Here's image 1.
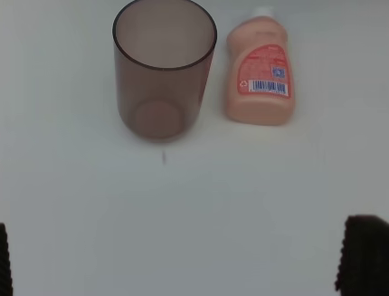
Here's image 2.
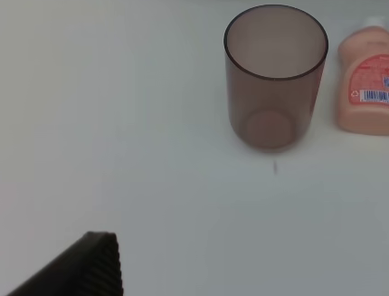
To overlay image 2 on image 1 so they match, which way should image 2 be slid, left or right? left
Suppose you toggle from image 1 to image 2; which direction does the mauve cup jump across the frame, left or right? right
